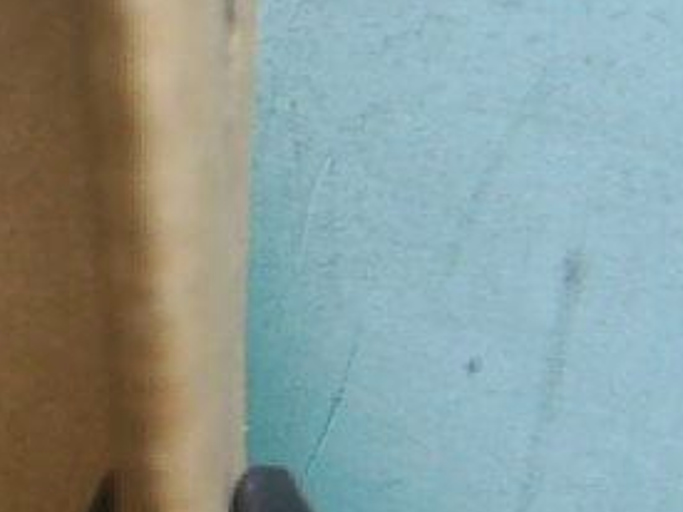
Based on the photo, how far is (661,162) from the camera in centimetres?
35.0

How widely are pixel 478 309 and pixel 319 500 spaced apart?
67mm

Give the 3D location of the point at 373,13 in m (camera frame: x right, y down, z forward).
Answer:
(0.009, -0.068, 0.349)

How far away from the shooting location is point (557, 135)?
0.348 meters

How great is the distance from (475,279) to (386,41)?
7.1cm

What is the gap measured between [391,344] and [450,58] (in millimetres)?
82

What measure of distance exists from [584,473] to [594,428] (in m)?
0.012

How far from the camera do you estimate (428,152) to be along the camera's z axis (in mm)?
345

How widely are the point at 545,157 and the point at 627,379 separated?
6.3 cm

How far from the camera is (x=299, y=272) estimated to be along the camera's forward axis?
0.337m

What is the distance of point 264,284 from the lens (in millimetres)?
336

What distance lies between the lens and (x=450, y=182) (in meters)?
0.344

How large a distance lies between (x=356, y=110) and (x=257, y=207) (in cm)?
3.9

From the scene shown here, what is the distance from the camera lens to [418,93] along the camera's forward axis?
347 mm

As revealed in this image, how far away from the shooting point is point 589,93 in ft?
1.151

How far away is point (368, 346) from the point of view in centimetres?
33.6

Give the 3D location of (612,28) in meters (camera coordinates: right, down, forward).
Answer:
(0.074, -0.063, 0.354)

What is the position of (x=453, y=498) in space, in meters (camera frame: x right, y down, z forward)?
(0.029, 0.064, 0.332)
